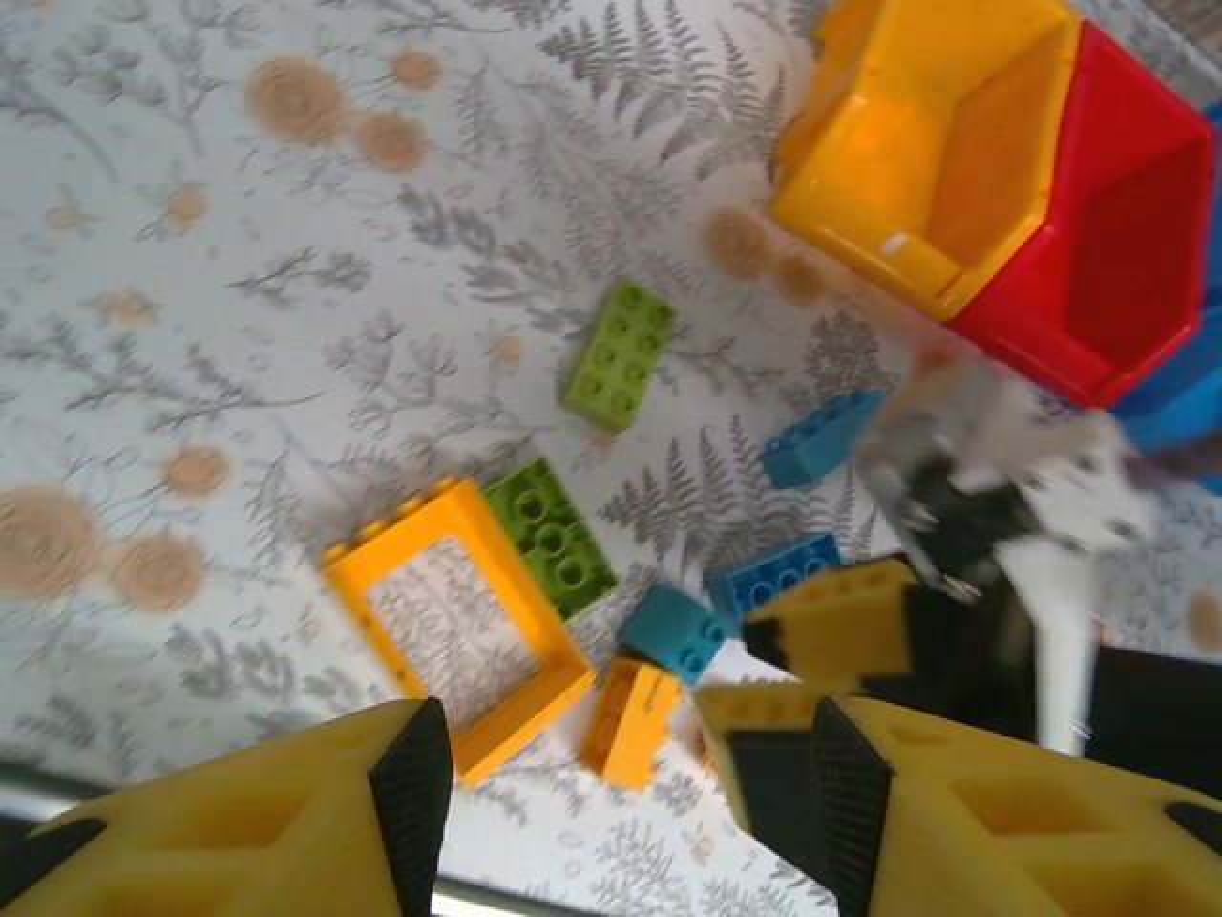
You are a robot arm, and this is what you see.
Would a person facing the camera see the orange lego located at (625, 734) to the left of the small blue brick located at (816, 444)? Answer: no
To put the small blue brick located at (816, 444) at the image centre by sliding the object itself, should it move right or left? Answer: left
In a top-to-bottom list of what's in the photo, would the orange lego located at (625, 734) be placed ahead of the green brick located at (634, 329)? Answer: no
